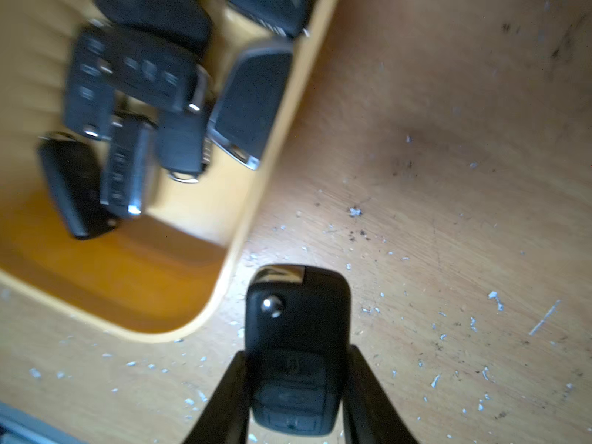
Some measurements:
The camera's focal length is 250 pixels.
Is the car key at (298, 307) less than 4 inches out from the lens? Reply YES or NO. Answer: YES
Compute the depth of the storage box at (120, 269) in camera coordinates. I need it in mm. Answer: It's about 167 millimeters away.
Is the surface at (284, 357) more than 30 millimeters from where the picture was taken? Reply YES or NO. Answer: YES
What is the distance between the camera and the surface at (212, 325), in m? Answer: About 0.207 meters.
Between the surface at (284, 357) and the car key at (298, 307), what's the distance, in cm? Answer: Somewhere around 1.6 centimeters.
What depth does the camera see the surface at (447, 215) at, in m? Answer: That's 0.178 meters.
